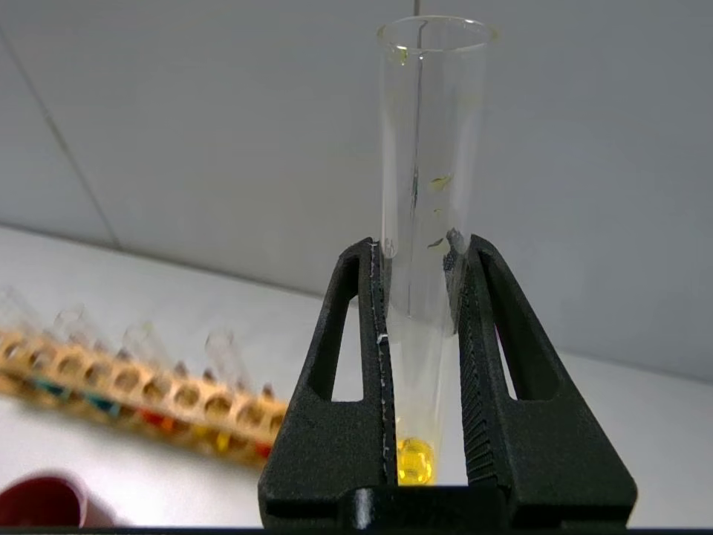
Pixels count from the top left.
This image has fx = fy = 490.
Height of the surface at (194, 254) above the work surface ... 2.5 centimeters
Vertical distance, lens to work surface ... 45.6 centimeters
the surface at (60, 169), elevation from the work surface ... 12.8 centimeters
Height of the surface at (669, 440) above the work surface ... 0.0 centimeters
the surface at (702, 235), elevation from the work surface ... 19.1 centimeters
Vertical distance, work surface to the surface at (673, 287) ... 12.7 centimeters
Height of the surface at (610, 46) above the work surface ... 33.0 centimeters
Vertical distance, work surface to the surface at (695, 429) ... 0.0 centimeters
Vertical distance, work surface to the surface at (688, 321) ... 8.8 centimeters
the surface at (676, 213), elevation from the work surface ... 20.9 centimeters
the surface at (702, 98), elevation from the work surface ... 30.3 centimeters
